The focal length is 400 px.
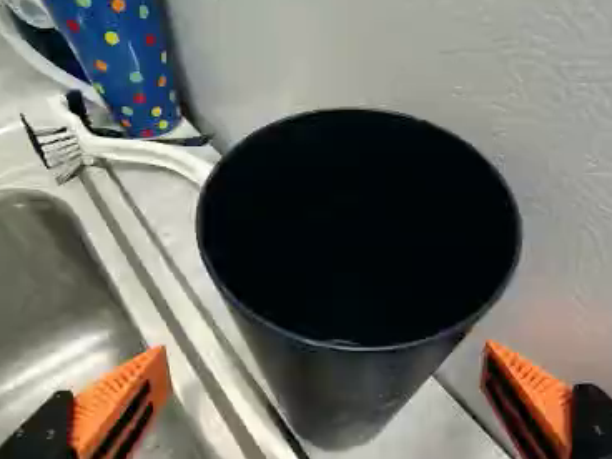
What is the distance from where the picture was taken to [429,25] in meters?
0.142

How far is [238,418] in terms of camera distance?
22.8cm

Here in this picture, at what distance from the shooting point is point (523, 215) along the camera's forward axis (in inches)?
5.51

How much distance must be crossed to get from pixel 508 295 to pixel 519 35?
0.098 m

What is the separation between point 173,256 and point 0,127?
271 millimetres

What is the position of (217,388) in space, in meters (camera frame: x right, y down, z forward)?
(-0.055, 0.098, 0.240)

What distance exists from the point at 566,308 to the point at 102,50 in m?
0.361

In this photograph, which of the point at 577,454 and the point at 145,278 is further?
the point at 145,278

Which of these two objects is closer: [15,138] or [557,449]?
[557,449]

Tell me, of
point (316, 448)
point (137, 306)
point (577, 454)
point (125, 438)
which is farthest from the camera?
point (137, 306)

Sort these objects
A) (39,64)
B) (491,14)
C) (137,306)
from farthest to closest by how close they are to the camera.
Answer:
(39,64) → (137,306) → (491,14)

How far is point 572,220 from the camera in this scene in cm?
12.5

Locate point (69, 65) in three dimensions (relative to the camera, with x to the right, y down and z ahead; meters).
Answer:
(-0.220, -0.151, 0.389)

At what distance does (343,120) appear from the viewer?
0.138 m

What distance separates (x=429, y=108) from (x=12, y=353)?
505 millimetres

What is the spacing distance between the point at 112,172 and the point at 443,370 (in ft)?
1.072

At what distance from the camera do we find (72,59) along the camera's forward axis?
0.385m

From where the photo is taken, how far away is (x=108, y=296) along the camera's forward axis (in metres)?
0.435

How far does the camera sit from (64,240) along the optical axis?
1.236ft

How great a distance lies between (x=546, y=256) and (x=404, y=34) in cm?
9.7

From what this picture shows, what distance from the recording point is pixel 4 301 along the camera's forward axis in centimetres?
41.2

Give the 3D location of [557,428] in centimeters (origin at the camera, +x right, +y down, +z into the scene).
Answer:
(7.7, 6.0, 11.3)

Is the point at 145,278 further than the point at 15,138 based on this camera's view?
No
